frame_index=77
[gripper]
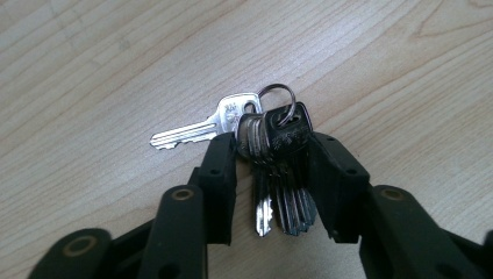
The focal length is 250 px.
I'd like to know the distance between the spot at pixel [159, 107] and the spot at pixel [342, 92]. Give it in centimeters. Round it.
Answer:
The vector from the spot at pixel [159, 107] to the spot at pixel [342, 92] has a length of 8 cm.
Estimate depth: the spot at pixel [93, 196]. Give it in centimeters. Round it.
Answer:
From the lens, the spot at pixel [93, 196] is about 11 cm away.
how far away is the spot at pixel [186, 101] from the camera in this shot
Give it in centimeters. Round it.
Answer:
As far as I can tell, the spot at pixel [186, 101] is 11 cm from the camera.
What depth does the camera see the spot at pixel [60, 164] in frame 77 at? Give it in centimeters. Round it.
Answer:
The spot at pixel [60, 164] in frame 77 has a depth from the camera of 11 cm.
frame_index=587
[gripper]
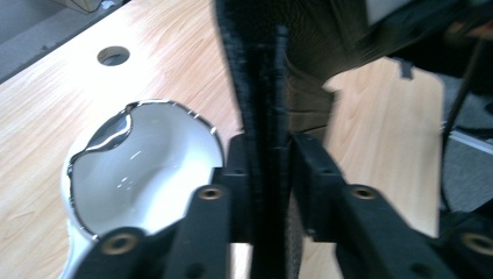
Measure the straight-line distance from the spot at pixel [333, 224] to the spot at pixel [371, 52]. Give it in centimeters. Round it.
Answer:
The distance separating the spot at pixel [333, 224] and the spot at pixel [371, 52] is roughly 11 cm.
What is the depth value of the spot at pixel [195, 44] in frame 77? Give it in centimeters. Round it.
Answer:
The spot at pixel [195, 44] in frame 77 sits 12 cm from the camera.
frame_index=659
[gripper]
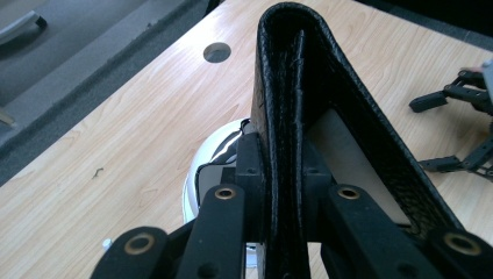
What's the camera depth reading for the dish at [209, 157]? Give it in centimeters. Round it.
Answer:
Along the camera's viewing axis, the dish at [209, 157] is 23 cm out.
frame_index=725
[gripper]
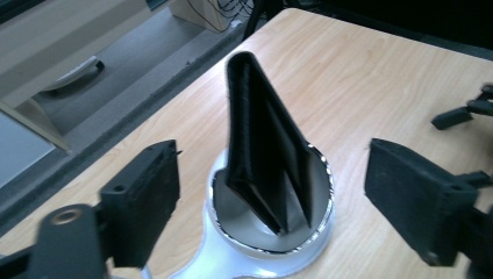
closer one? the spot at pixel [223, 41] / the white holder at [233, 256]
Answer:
Between the spot at pixel [223, 41] and the white holder at [233, 256], the one that comes first in depth is the white holder at [233, 256].
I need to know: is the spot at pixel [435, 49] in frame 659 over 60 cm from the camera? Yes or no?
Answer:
no
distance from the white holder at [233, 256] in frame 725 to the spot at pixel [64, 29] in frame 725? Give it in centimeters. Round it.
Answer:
The 3D distance between the white holder at [233, 256] in frame 725 and the spot at pixel [64, 29] in frame 725 comes to 116 cm.
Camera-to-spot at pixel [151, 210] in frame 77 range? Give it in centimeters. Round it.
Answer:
The z-distance from the camera to the spot at pixel [151, 210] in frame 77 is 11 cm.
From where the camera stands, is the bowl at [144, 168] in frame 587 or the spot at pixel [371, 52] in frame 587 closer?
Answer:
Out of the bowl at [144, 168] in frame 587 and the spot at pixel [371, 52] in frame 587, closest to the camera is the spot at pixel [371, 52] in frame 587.
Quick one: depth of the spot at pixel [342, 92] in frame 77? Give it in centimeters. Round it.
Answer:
From the lens, the spot at pixel [342, 92] in frame 77 is about 11 cm away.
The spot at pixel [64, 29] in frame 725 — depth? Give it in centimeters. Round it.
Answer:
The spot at pixel [64, 29] in frame 725 sits 101 cm from the camera.
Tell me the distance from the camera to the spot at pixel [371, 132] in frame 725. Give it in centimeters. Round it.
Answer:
The spot at pixel [371, 132] in frame 725 sits 37 cm from the camera.
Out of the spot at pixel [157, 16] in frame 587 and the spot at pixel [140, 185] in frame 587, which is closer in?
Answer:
Of the spot at pixel [140, 185] in frame 587 and the spot at pixel [157, 16] in frame 587, the one nearer the lens is the spot at pixel [140, 185] in frame 587.
